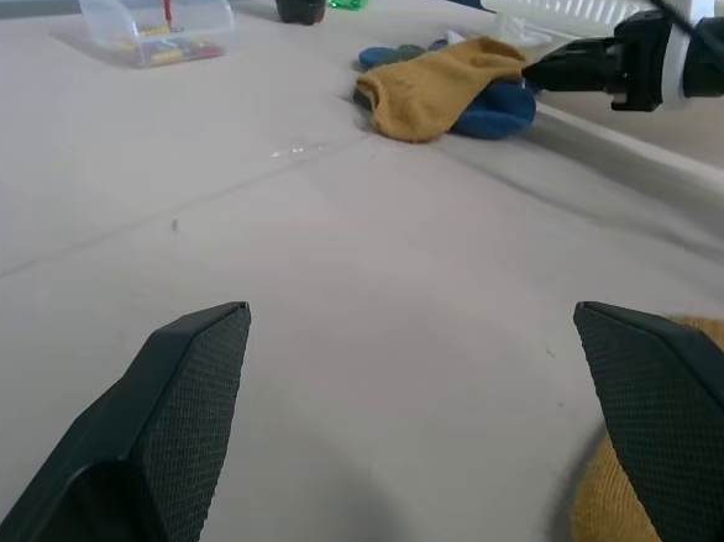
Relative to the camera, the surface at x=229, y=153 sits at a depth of 29.1 centimetres.
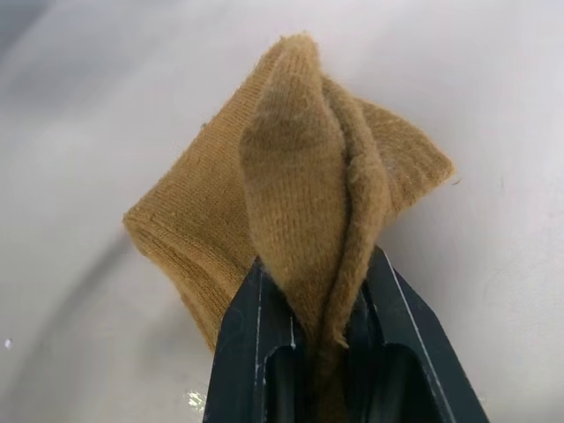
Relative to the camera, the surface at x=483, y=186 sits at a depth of 10.4 centimetres.
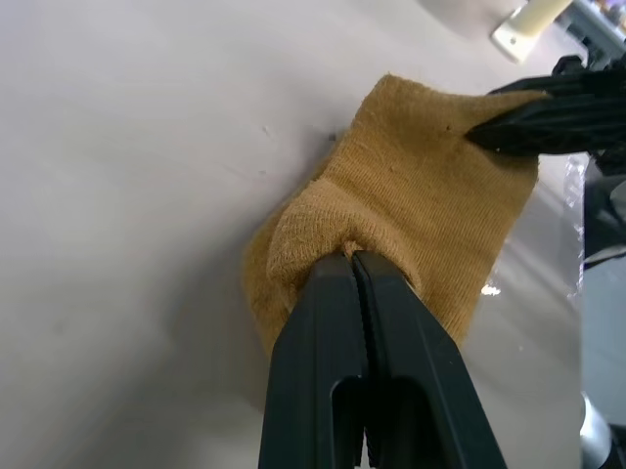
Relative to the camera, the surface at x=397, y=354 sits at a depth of 6.2 centimetres.
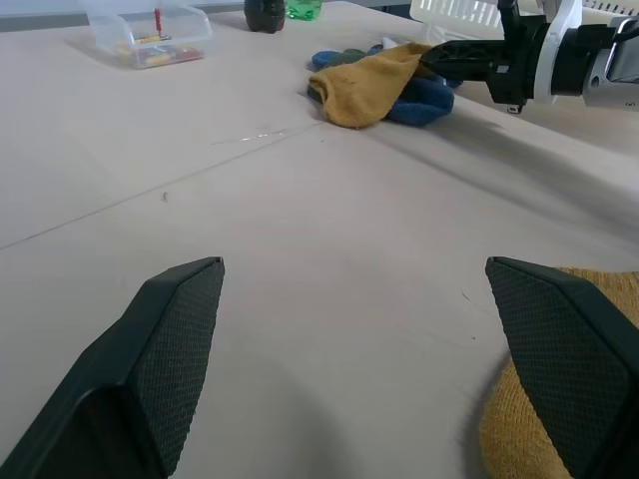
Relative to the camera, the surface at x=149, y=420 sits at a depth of 6.1 centimetres.
